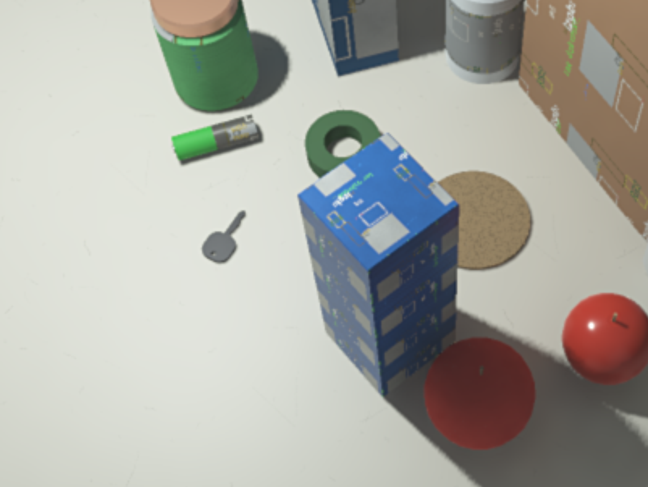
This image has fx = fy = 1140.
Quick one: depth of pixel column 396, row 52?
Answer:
~994 mm
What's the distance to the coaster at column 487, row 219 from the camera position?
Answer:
~916 mm
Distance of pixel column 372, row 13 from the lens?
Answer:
~942 mm
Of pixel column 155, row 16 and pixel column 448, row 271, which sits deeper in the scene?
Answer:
Pixel column 155, row 16
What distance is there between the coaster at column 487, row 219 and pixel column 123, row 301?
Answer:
~296 mm
